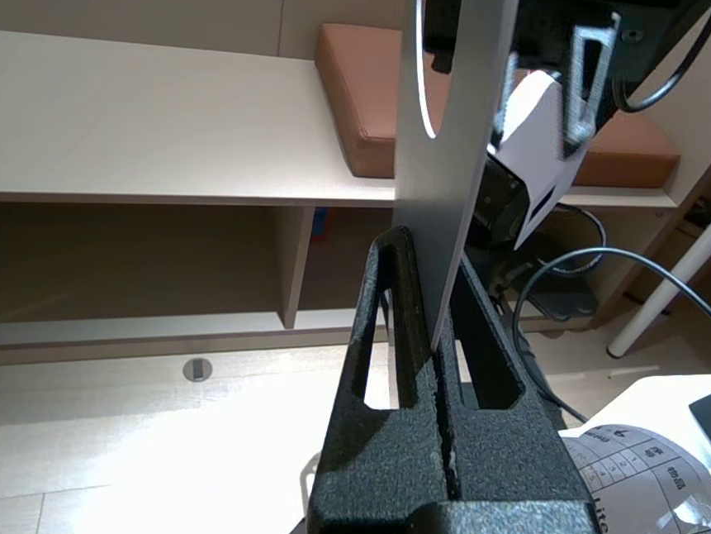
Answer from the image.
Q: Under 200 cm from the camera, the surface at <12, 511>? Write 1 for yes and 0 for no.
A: 1
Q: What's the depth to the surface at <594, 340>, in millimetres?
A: 1327 mm.
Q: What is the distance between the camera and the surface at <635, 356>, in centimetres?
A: 132.6 cm.
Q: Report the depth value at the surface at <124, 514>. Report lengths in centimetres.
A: 90.3 cm.
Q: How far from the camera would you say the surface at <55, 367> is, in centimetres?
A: 103.9 cm.
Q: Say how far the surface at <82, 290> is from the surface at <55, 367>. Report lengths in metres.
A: 0.155 m.
